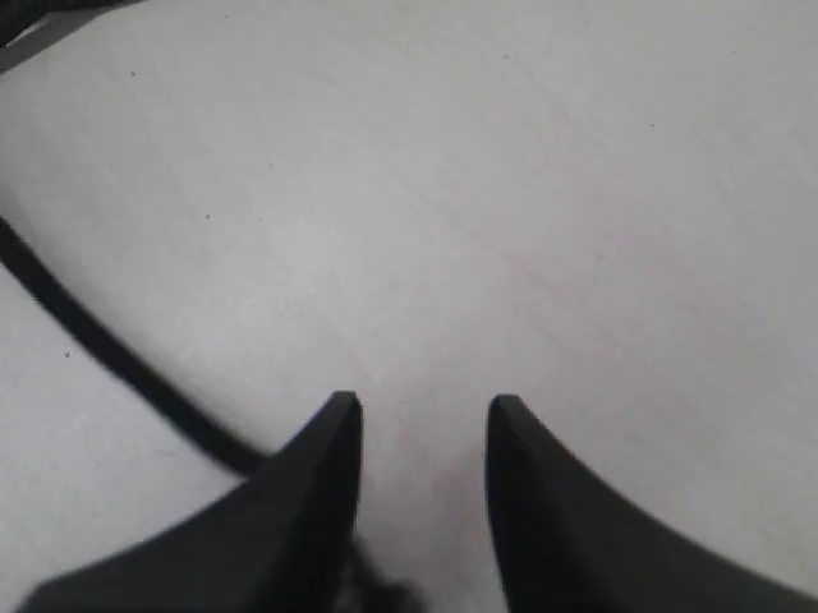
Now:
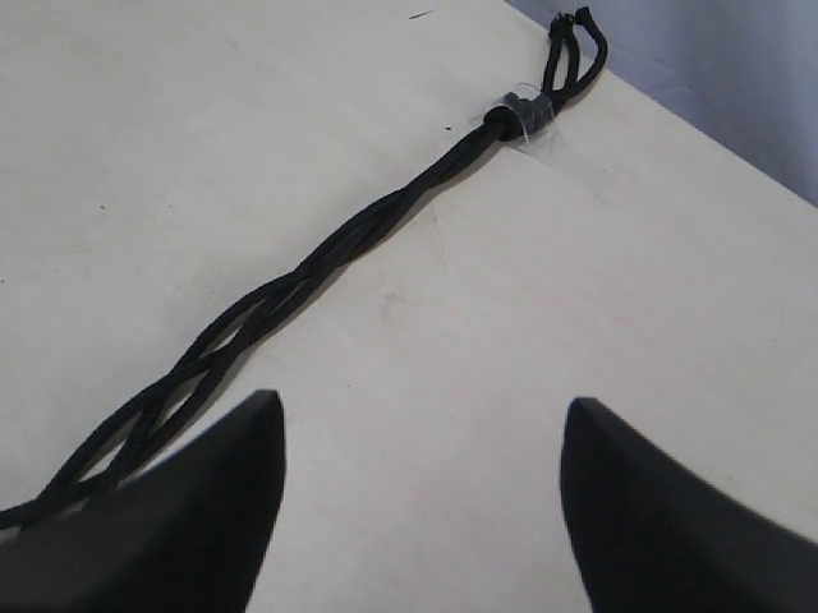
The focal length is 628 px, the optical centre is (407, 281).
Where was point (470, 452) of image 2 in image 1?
[677, 165]
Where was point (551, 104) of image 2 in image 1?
out of view
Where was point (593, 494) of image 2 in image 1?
on the gripper
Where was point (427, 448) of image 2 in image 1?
[613, 149]
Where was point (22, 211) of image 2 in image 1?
out of view
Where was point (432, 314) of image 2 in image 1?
out of view
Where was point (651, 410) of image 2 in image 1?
out of view
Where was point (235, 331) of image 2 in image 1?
out of view
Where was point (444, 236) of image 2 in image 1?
out of view
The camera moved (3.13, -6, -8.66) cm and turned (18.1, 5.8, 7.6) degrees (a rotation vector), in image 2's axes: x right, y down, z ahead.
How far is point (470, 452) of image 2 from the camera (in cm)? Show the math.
In image 1: (677, 165)
Lens distortion: small
Corrected for the turn = (677, 165) rotated by (-18.1, -5.8, -7.6) degrees = (597, 336)
Parallax in x = 597 - 470 = 127 px
Pixels from centre = 597 - 407 = 190 px
Depth = (focal length * move right - pixels from centre * move ahead) / parallax = (628 * 3.13 - 190 * (-8.66)) / 127 = (1965.64 - (-1645.4)) / 127 = 3611.04 / 127 = 28.4 cm
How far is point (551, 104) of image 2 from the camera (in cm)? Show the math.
In image 1: out of view, so can't triangulate
Estimated depth: about 41.1 cm
